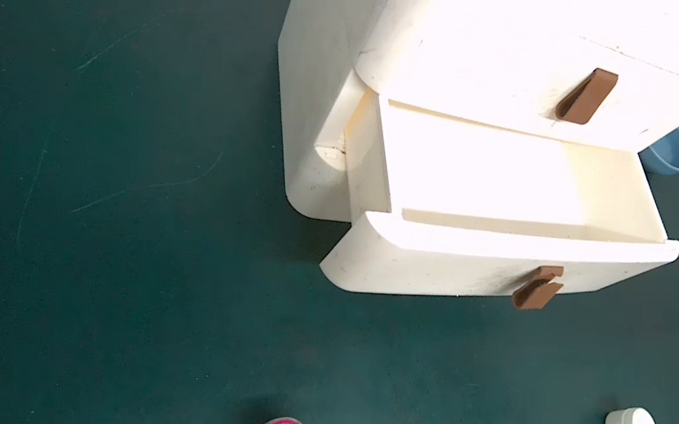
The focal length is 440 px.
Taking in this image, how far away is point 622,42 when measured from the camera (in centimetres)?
21.6

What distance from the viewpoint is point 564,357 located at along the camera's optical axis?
1.294 feet

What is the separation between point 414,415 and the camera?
0.33 metres

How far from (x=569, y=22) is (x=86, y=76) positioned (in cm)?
33.5

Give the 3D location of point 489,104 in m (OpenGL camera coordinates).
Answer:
(0.093, 0.062, -0.257)

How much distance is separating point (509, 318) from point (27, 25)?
1.440 ft

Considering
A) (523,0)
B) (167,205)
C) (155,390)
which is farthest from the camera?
(167,205)

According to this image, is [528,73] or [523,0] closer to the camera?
[523,0]

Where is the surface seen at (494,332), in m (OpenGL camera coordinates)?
(0.144, -0.104, -0.382)

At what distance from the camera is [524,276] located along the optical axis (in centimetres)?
26.7

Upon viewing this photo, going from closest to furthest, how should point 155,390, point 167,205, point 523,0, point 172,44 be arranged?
point 523,0 → point 155,390 → point 167,205 → point 172,44

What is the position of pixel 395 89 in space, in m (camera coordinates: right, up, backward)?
(0.033, 0.064, -0.244)

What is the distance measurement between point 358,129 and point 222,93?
171 millimetres

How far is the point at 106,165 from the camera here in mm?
343

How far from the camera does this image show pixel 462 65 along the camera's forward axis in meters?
0.23

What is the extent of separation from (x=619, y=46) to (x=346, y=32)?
153 millimetres

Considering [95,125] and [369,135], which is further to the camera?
[95,125]

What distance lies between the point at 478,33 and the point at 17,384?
30.3 centimetres

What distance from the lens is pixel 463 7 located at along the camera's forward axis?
7.79 inches

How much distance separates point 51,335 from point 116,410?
55 mm

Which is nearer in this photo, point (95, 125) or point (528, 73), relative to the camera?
point (528, 73)

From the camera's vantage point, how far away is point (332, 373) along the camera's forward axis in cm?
32.7

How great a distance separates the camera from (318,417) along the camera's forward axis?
0.31 metres
